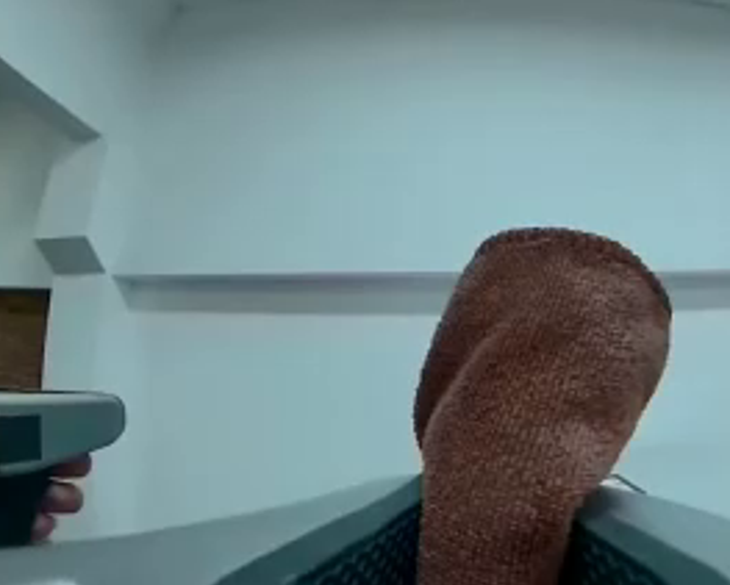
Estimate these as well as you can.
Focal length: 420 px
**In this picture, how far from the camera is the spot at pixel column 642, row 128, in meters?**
~1.462 meters.

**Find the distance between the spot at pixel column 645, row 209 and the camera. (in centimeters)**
~140.3 centimeters.

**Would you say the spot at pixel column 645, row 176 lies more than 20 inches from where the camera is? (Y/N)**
Y.

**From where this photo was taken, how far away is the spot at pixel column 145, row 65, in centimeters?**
~209.8 centimeters.

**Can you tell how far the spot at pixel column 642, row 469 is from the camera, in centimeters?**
~112.0 centimeters.

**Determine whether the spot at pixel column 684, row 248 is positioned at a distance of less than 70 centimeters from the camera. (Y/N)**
N.

